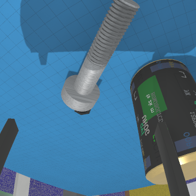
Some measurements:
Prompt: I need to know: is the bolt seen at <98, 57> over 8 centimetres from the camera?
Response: yes

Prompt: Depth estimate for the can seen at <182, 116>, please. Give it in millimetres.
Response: 123

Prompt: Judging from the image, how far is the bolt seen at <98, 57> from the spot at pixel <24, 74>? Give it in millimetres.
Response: 95

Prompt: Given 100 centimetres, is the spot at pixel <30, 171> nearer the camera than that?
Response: yes

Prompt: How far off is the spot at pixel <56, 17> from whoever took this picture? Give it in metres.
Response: 0.139

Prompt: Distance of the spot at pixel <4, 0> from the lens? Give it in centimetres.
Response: 12.1

